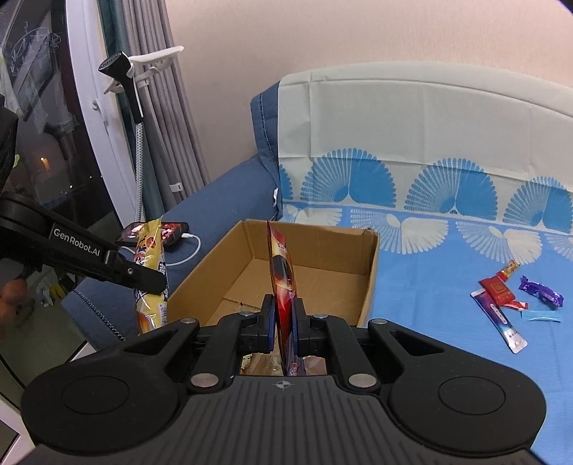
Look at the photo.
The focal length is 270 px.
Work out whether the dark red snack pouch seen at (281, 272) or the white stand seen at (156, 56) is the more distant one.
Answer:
the white stand
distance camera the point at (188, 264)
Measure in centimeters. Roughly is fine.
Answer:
45 centimeters
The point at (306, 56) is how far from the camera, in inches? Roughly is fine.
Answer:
28 inches
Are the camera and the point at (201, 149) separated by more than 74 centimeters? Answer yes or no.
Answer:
yes
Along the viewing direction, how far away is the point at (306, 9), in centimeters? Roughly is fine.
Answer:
62 centimeters
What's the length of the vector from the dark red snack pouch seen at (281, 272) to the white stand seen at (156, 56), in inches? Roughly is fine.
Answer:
31 inches
